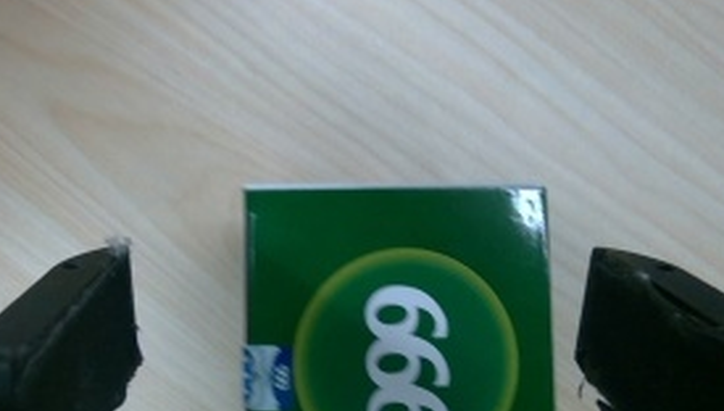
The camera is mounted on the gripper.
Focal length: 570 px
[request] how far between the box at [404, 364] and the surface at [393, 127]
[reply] 10.8cm
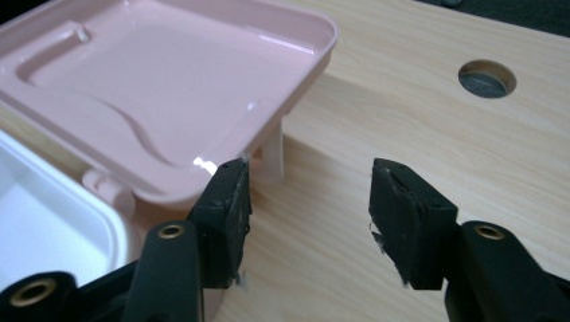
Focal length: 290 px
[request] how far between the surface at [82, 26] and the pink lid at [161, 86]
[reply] 10.3cm
